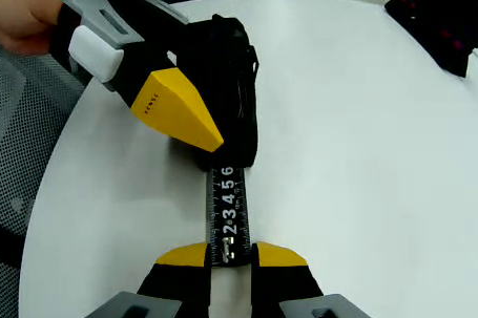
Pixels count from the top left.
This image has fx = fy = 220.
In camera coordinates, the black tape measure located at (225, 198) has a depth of 5.0 inches.
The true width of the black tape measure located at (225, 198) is 0.9 inches.
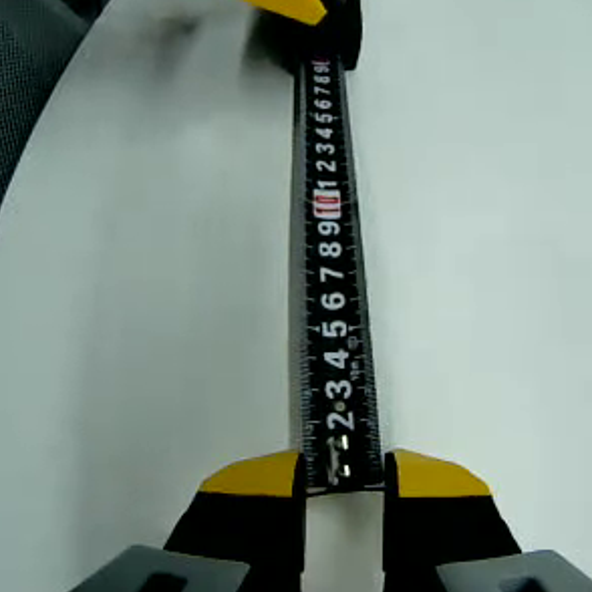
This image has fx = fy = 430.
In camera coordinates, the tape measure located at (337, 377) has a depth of 4.7 inches.
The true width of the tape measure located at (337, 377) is 0.8 inches.
